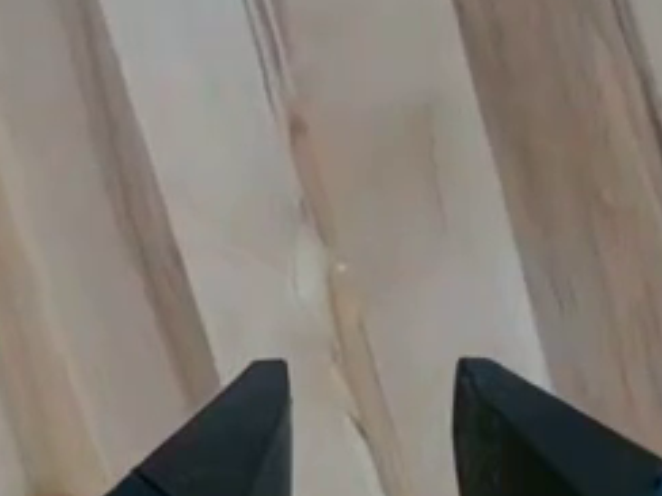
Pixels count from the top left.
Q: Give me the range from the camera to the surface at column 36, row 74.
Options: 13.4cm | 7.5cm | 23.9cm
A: 23.9cm
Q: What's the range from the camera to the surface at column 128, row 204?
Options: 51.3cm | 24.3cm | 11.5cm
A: 24.3cm
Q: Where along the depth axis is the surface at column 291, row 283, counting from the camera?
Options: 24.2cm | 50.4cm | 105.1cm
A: 24.2cm
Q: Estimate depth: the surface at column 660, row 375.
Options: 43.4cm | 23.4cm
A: 23.4cm
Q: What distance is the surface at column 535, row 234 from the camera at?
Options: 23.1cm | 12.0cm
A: 23.1cm
